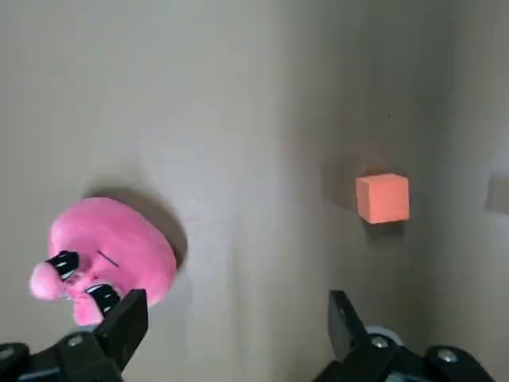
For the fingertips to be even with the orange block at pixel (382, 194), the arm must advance 307 mm.
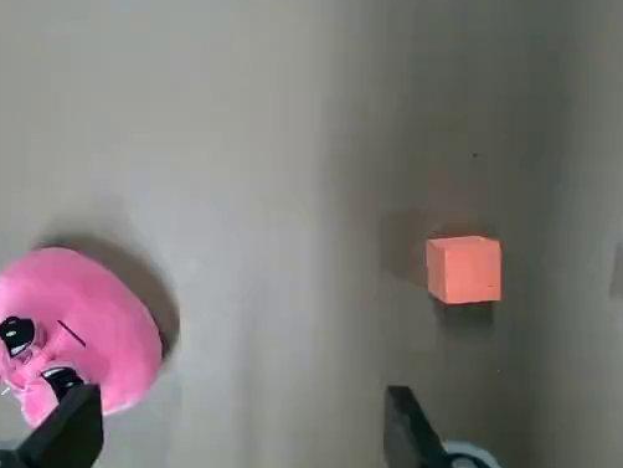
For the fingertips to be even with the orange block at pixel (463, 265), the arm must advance 352 mm.
